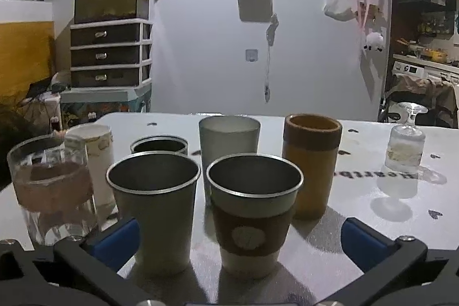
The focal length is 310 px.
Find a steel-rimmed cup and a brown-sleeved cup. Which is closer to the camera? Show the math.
Steel-rimmed cup: at (262, 225), depth ≈ 24.7 cm
Brown-sleeved cup: at (312, 137), depth ≈ 34.3 cm
Depths: 24.7 < 34.3
Closer to the camera: steel-rimmed cup
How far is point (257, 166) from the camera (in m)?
0.298
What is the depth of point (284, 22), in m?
1.303
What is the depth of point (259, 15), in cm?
129.5
